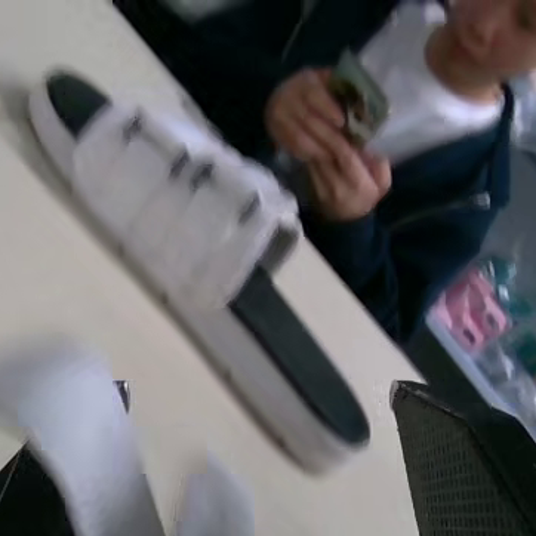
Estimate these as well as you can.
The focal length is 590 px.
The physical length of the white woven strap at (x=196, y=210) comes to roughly one hundred seven millimetres.
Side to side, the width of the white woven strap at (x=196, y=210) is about seventy-four millimetres.
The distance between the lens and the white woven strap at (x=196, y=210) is two hundred eighty-seven millimetres.
